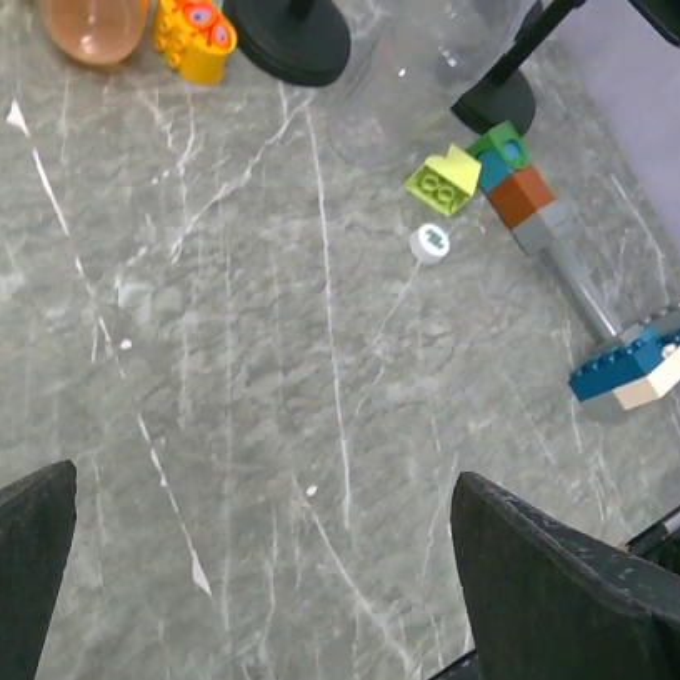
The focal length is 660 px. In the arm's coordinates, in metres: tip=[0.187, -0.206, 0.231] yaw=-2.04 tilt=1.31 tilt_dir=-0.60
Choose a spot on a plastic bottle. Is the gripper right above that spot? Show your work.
Plastic bottle: at (97, 32)
Where the gripper would land: (90, 585)
Offset right in the picture: about -0.046 m
Offset up in the picture: about 0.325 m
Picture right, in the arm's axes = (cos(yaw), sin(yaw)) = (cos(-2.04), sin(-2.04)) = (-0.452, -0.892)
Picture up, in the arm's axes = (-sin(yaw), cos(yaw)) = (0.892, -0.452)
Move = offset right * picture right + offset up * picture up = -0.046 * (-0.452, -0.892) + 0.325 * (0.892, -0.452) = (0.311, -0.106) m
New position = tip + move = (0.187, -0.206) + (0.311, -0.106) = (0.498, -0.312) m
Distance to move = sqrt(0.311^2 + (-0.106)^2) = 0.329 m
Lined up (within 0.02 m)? 0.329 >= 0.02, so no
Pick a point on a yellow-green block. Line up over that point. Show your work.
Yellow-green block: at (445, 182)
Where the gripper would land: (90, 585)
Offset right in the picture: about 0.228 m
Offset up in the picture: about 0.321 m
Picture right, in the arm's axes = (cos(yaw), sin(yaw)) = (cos(-2.04), sin(-2.04)) = (-0.452, -0.892)
Picture up, in the arm's axes = (-sin(yaw), cos(yaw)) = (0.892, -0.452)
Move = offset right * picture right + offset up * picture up = 0.228 * (-0.452, -0.892) + 0.321 * (0.892, -0.452) = (0.183, -0.348) m
New position = tip + move = (0.187, -0.206) + (0.183, -0.348) = (0.370, -0.554) m
Distance to move = sqrt(0.183^2 + (-0.348)^2) = 0.393 m
Already lined up (within 0.02 m)? 0.393 >= 0.02, so no
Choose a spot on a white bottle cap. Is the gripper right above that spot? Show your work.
White bottle cap: at (430, 242)
Where the gripper would land: (90, 585)
Offset right in the picture: about 0.221 m
Offset up in the picture: about 0.270 m
Picture right, in the arm's axes = (cos(yaw), sin(yaw)) = (cos(-2.04), sin(-2.04)) = (-0.452, -0.892)
Picture up, in the arm's axes = (-sin(yaw), cos(yaw)) = (0.892, -0.452)
Move = offset right * picture right + offset up * picture up = 0.221 * (-0.452, -0.892) + 0.270 * (0.892, -0.452) = (0.141, -0.319) m
New position = tip + move = (0.187, -0.206) + (0.141, -0.319) = (0.328, -0.525) m
Distance to move = sqrt(0.141^2 + (-0.319)^2) = 0.349 m
Lined up (within 0.02 m)? 0.349 >= 0.02, so no
